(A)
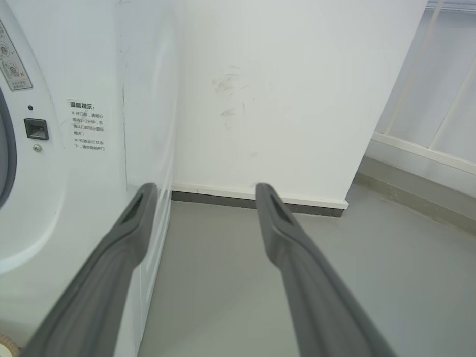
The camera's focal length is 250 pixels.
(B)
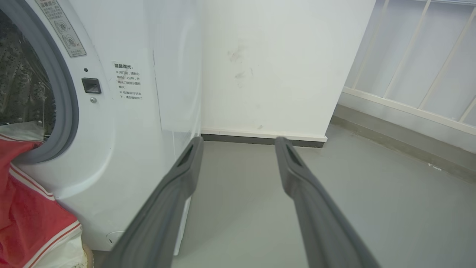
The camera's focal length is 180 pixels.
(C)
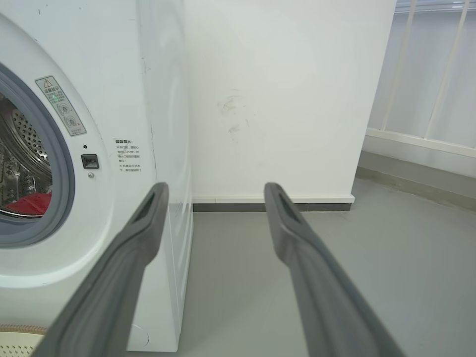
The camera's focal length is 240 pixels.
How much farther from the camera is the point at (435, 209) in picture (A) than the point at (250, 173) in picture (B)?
0.419 meters.
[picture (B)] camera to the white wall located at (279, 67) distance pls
0.853 meters.
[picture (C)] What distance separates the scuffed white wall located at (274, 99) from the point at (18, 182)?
0.875 meters.
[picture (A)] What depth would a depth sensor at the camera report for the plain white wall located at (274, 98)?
0.858 meters.
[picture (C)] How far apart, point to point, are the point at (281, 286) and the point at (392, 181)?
1.006 meters.
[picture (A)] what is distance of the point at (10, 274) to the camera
0.316 meters.
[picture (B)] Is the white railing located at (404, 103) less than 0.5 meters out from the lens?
No.
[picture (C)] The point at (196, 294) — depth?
0.714 meters.
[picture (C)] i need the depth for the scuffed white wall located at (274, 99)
0.928 meters.
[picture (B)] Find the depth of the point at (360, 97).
1.471 meters.
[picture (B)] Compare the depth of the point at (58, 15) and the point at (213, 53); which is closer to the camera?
The point at (58, 15).
